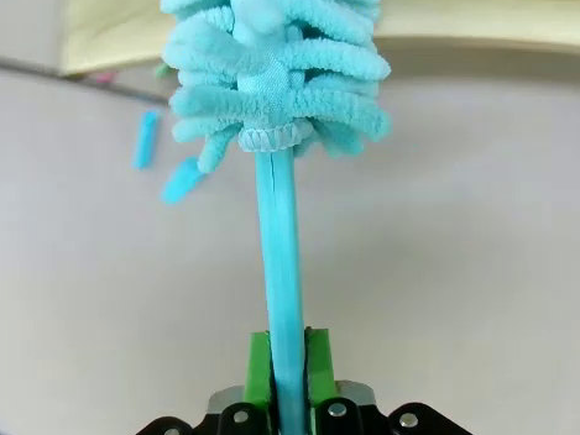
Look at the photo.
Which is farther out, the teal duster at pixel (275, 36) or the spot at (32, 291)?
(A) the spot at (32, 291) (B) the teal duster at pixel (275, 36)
(A) the spot at (32, 291)

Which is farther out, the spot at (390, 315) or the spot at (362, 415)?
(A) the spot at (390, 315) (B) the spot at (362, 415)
(A) the spot at (390, 315)

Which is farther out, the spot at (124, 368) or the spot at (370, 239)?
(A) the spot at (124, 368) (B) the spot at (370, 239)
(A) the spot at (124, 368)

